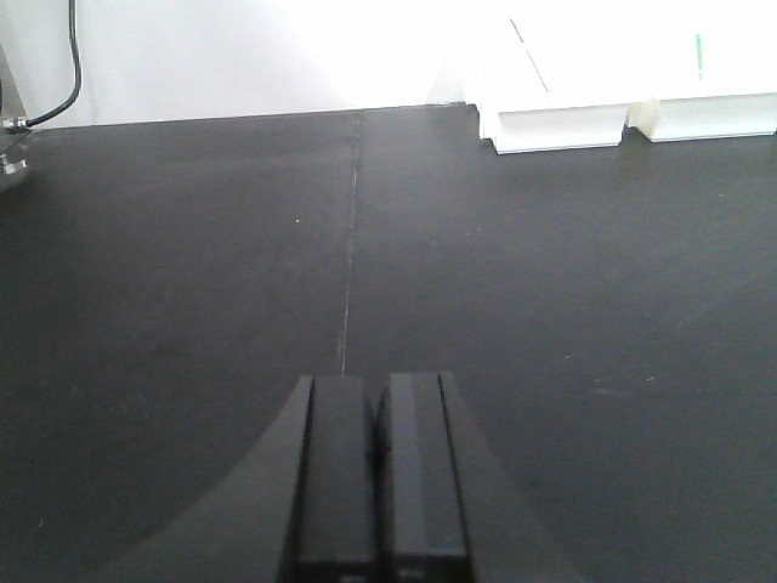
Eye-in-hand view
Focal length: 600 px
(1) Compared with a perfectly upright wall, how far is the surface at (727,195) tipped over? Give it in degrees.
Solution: 90 degrees
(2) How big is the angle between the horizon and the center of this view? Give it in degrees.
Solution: 33 degrees
